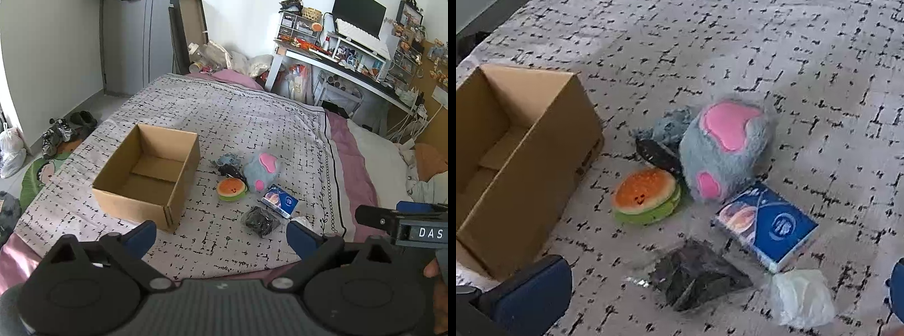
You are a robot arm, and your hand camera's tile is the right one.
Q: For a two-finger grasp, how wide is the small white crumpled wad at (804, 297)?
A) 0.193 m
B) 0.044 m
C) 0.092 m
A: B)
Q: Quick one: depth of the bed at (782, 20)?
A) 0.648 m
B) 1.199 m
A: A)
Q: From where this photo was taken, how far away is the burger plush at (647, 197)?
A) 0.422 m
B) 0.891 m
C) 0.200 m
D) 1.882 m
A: A)
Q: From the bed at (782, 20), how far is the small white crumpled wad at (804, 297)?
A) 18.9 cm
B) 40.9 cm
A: B)
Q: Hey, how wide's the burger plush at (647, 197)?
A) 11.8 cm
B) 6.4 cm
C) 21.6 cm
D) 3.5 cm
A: B)
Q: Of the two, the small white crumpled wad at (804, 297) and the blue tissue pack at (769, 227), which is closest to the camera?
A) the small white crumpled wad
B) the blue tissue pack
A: A)
